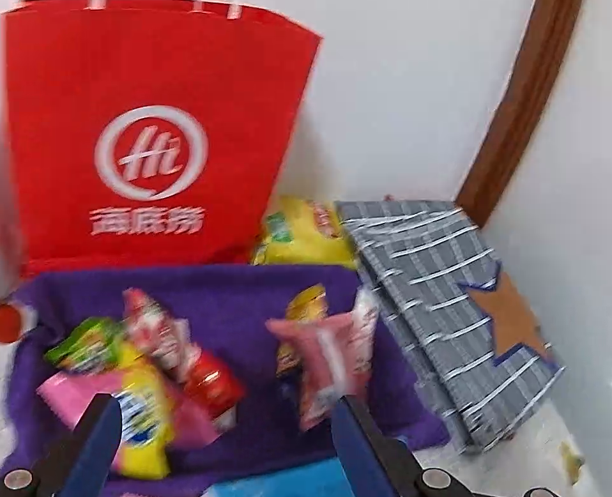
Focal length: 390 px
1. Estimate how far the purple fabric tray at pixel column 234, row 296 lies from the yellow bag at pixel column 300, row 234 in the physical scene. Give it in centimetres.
11.4 cm
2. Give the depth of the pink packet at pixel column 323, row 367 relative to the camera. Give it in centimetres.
29.6 cm
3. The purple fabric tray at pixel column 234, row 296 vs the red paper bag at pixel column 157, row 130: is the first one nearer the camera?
no
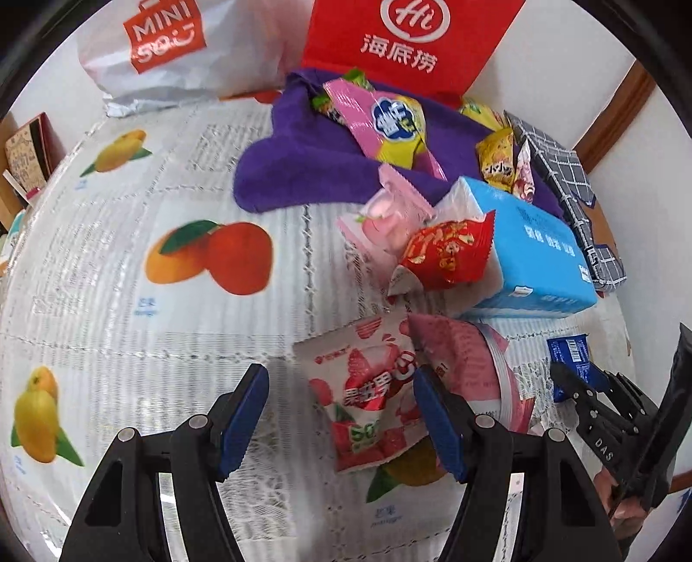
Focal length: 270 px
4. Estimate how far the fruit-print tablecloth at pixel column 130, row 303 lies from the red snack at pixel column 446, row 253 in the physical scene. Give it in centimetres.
17.8 cm
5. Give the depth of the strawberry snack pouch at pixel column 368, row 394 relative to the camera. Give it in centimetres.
11.6 cm
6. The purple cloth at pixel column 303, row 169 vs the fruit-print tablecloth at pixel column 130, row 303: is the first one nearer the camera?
no
